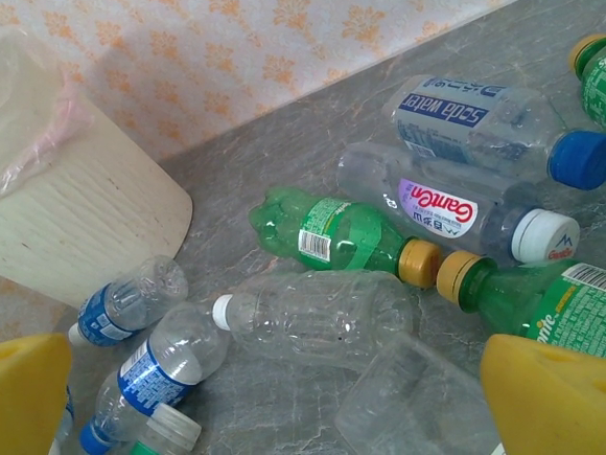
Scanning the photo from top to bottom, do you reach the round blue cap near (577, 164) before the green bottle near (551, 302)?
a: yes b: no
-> a
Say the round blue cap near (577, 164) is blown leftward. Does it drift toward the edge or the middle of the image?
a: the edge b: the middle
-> b
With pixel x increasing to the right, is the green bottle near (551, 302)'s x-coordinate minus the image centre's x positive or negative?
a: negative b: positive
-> b
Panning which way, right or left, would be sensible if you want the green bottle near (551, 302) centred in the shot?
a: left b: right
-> b
